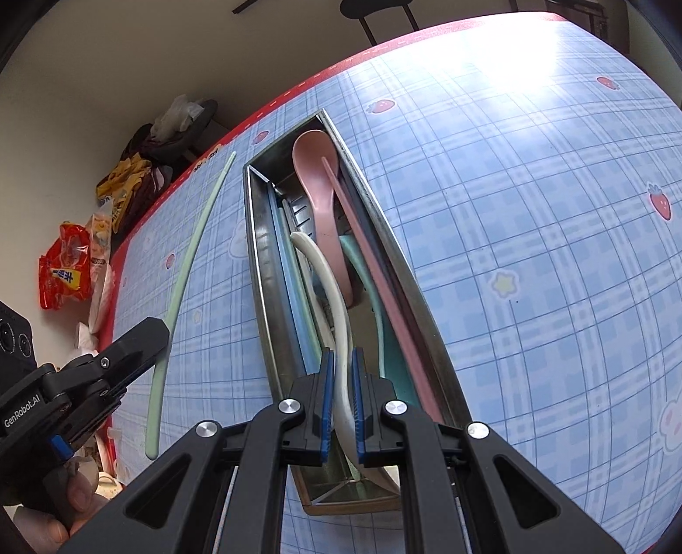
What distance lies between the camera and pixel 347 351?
0.390 feet

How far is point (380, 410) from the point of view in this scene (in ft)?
0.257

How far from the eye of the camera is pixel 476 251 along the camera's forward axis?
14.9cm

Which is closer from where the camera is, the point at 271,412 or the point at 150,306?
the point at 271,412

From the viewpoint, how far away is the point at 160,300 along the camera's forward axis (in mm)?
330

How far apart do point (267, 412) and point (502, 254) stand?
0.147m

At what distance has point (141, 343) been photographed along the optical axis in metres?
0.104

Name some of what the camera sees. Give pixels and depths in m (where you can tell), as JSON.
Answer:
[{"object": "pink spoon", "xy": [318, 179], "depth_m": 0.200}, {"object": "table", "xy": [538, 213], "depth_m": 0.133}, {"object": "long metal utensil box", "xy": [257, 239], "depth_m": 0.191}, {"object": "white spoon", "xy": [324, 275], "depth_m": 0.139}, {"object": "pale green chopstick", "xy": [188, 258]}]

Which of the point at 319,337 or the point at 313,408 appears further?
the point at 319,337

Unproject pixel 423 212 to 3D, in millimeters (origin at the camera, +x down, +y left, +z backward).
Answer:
(-45, -56, -175)

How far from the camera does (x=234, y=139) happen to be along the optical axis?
0.378m

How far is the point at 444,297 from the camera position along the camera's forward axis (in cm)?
15.0

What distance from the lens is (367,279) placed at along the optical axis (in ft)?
0.507

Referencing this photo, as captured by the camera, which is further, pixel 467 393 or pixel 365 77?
pixel 365 77

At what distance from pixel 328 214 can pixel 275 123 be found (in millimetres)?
242

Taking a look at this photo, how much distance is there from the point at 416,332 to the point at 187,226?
367 millimetres

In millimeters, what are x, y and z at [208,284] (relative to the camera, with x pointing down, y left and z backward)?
(7, 147, -273)

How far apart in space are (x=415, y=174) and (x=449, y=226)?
0.171 feet
